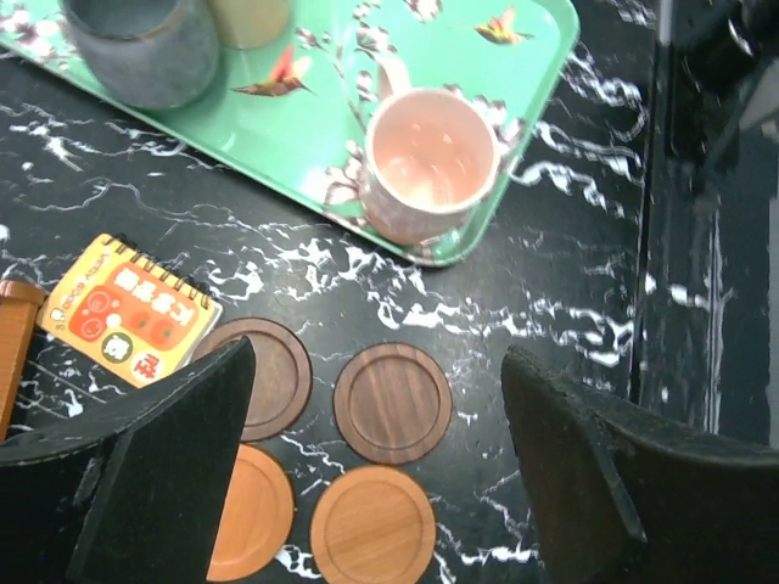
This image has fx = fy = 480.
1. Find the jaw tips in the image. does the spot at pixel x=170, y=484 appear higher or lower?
lower
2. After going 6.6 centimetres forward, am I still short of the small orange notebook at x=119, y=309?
yes
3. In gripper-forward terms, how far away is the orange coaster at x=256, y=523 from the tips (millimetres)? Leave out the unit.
8
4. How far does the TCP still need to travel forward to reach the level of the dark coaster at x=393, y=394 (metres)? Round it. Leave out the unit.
0.09
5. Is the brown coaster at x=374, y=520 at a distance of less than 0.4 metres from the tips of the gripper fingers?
yes
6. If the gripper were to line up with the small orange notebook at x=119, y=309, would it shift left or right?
left
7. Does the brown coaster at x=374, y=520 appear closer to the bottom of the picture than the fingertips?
yes
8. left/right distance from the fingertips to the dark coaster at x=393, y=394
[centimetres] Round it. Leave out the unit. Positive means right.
1
